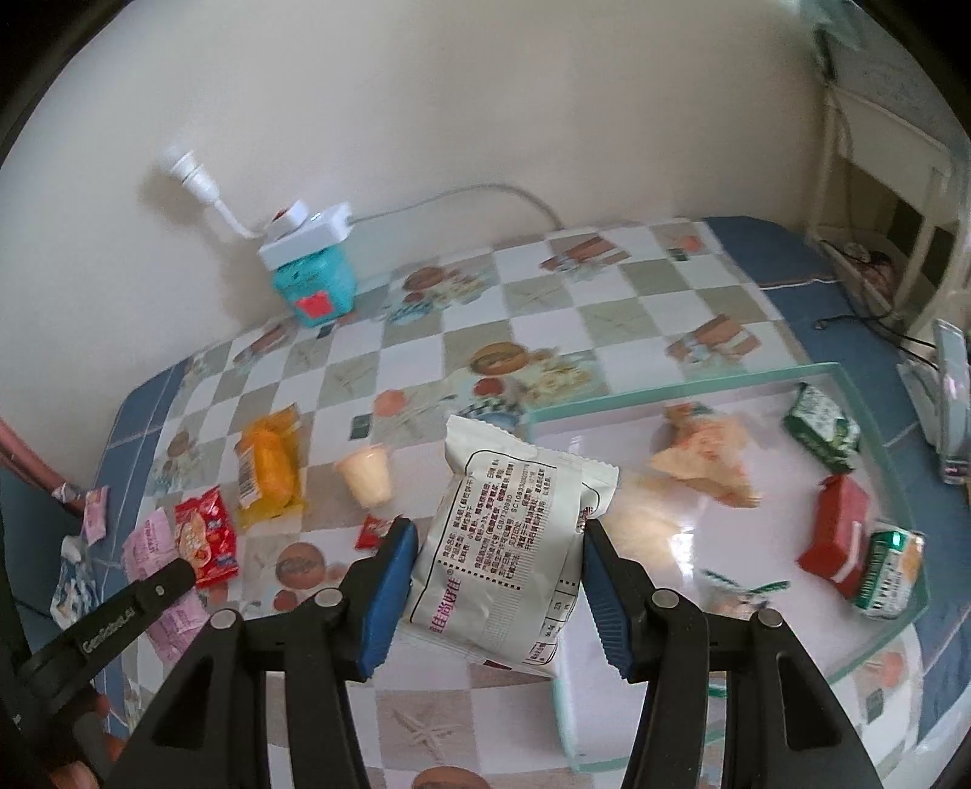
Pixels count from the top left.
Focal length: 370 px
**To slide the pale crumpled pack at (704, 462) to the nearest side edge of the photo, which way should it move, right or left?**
right

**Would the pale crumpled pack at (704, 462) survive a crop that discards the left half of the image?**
yes

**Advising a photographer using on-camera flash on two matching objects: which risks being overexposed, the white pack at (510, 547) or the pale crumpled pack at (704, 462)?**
the white pack

